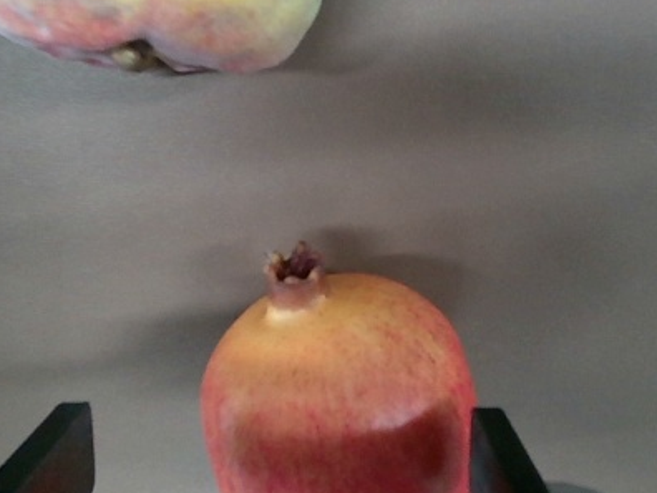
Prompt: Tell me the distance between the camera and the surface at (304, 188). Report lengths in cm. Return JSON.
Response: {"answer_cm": 19.3}

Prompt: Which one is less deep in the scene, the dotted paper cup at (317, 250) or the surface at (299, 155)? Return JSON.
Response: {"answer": null}

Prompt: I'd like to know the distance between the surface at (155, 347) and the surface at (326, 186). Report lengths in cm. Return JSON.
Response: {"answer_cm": 7.8}

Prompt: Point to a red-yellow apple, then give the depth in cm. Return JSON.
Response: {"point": [334, 425], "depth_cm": 14.7}

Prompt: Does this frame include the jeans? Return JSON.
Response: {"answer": false}

